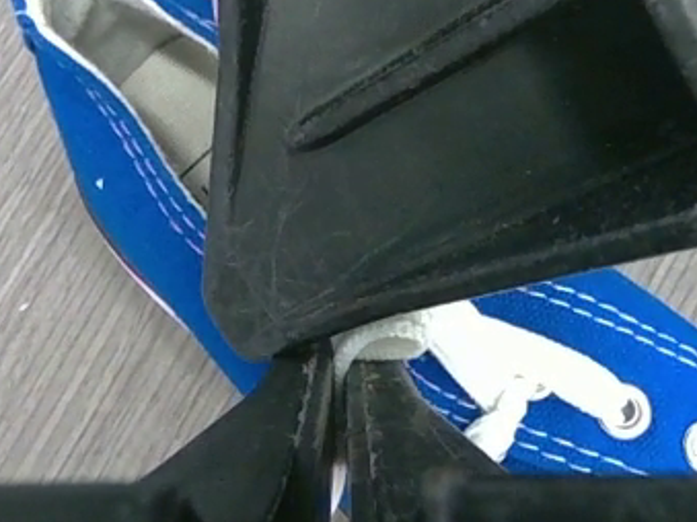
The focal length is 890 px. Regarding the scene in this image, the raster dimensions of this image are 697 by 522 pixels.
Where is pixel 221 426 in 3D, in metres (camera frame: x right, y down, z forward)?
(-0.014, 0.018, 0.098)

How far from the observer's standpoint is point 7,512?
3.3cm

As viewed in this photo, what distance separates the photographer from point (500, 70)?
8.8cm

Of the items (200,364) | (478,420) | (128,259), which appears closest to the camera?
(478,420)

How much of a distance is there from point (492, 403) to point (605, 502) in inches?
4.80

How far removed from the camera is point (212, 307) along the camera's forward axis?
0.12m

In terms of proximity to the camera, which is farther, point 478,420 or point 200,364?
point 200,364

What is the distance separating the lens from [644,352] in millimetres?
157

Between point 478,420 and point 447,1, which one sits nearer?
point 447,1

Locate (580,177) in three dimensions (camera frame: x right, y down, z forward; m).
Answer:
(0.023, -0.008, 0.089)

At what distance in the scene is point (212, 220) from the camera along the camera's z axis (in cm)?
11.6

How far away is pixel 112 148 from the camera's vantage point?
0.17 metres

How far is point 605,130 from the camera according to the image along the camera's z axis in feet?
0.28

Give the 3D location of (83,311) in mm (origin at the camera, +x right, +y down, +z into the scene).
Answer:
(-67, 13, 225)

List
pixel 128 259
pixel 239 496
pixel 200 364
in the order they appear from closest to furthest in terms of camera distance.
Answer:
pixel 239 496 → pixel 128 259 → pixel 200 364

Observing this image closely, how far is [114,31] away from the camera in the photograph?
15.7 cm

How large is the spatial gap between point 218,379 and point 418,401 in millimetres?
122

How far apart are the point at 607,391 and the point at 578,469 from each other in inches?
0.57

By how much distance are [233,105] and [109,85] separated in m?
0.06

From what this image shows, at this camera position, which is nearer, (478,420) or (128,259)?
(478,420)

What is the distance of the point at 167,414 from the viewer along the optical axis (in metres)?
0.22

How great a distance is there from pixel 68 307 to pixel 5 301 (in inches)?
0.68
